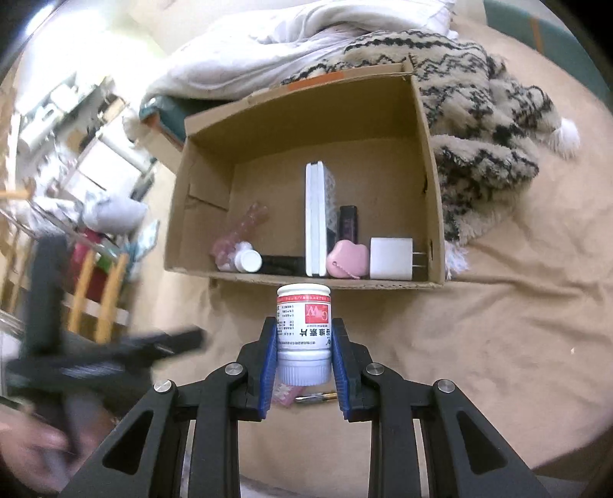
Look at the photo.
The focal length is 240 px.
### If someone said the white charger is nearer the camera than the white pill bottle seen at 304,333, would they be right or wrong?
wrong

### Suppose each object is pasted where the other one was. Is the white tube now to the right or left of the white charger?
right

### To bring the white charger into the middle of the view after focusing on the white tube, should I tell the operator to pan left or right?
right

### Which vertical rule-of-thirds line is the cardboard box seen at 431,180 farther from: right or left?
left

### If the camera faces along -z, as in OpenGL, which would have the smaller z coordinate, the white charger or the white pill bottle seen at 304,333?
the white charger

